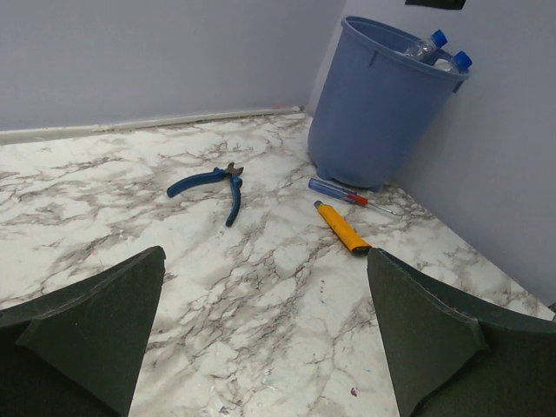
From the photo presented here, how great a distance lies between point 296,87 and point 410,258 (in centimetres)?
54.5

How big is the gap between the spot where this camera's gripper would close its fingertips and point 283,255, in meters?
0.371

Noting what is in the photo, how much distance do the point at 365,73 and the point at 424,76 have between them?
9.1 centimetres

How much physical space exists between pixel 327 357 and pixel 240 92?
0.613 meters

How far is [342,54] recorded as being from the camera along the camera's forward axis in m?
0.582

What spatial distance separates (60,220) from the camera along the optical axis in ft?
1.450

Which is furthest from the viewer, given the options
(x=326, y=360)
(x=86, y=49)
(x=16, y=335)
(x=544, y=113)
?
(x=544, y=113)

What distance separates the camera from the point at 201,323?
398 millimetres

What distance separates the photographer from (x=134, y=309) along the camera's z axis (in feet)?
0.386

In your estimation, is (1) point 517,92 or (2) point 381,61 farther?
(1) point 517,92

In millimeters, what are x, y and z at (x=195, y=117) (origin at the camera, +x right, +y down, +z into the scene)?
(-183, -205, 732)

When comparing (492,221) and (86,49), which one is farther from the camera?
(492,221)

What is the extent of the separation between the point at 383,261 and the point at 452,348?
5.2 centimetres

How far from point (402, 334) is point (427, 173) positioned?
72.8cm

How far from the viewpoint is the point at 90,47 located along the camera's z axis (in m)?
0.538

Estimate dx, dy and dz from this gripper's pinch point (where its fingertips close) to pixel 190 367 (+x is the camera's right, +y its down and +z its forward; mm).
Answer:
(-89, 145, 210)

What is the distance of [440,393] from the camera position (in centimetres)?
8.3

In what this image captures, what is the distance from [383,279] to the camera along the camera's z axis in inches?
5.00

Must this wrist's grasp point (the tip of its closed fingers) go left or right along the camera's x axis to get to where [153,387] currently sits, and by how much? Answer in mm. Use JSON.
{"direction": "left", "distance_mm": 120}

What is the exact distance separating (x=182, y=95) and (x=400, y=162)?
0.465 m

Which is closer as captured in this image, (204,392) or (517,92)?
(204,392)

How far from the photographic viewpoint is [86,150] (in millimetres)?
554

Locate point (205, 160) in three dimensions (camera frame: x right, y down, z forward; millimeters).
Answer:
(-140, -97, 633)

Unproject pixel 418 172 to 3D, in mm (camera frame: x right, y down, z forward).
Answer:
(315, -93, 779)

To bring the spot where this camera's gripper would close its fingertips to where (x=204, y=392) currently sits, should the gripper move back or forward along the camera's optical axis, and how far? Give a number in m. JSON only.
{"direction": "forward", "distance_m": 0.196}

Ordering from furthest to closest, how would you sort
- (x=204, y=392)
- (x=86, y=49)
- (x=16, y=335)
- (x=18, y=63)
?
(x=86, y=49) → (x=18, y=63) → (x=204, y=392) → (x=16, y=335)

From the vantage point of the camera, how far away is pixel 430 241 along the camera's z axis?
0.664 metres
